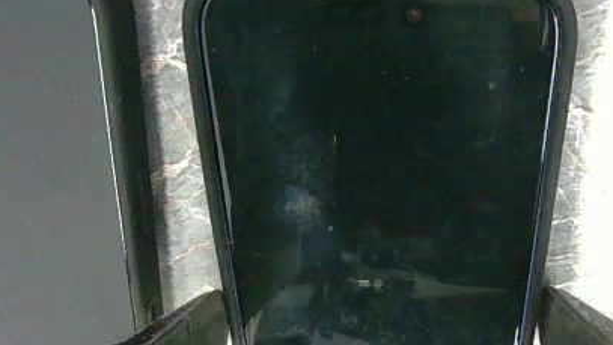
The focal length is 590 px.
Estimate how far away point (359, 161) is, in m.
0.125
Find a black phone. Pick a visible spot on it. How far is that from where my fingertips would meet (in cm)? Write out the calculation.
Where the fingertips would meet: pixel (382, 302), depth ~ 14.9 cm
Black phone: pixel (383, 94), depth ~ 11.8 cm
Forward = object depth - fingertip depth = 11.8 - 14.9 = -3.1 cm
Right of the fingertips ~ 0.0 cm
Down from the fingertips ~ -4.5 cm
Distance = sqrt(forward**2 + right**2 + down**2) = sqrt((-3.1)**2 + 0.0**2 + (-4.5)**2) = 5.5 cm
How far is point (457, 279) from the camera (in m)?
0.138
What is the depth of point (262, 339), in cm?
15.2
